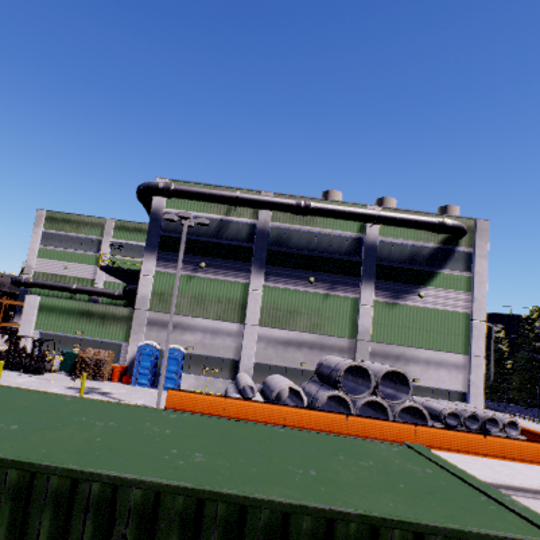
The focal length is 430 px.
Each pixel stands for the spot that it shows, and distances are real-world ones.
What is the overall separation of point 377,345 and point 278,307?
296 inches

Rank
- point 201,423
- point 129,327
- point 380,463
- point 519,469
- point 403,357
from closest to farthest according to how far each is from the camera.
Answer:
point 380,463 < point 201,423 < point 519,469 < point 129,327 < point 403,357

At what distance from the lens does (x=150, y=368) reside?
2813cm

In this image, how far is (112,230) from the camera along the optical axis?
4643 cm

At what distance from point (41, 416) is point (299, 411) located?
19.5 metres

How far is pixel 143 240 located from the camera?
46.9m

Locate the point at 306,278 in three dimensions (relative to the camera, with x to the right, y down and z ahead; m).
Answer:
(2.49, 0.59, 32.23)

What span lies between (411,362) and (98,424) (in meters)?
31.4

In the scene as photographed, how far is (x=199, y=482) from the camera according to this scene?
102 inches

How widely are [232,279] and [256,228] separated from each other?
13.8 ft

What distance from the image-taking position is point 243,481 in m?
2.76

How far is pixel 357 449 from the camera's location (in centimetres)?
424

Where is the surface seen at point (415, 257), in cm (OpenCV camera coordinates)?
(1050, -91, 3357)

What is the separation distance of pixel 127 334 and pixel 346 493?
29.4 m

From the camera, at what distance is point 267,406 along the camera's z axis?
21624mm

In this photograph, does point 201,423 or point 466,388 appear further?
point 466,388

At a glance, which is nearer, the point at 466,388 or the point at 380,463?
the point at 380,463

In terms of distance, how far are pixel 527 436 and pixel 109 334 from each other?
1059 inches

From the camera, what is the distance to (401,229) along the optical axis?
1323 inches

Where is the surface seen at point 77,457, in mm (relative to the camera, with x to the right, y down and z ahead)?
(-1228, 1193, 2633)

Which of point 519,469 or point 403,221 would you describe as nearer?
point 519,469

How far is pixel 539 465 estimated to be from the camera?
75.0 feet

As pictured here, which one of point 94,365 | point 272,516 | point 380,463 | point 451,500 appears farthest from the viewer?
point 94,365
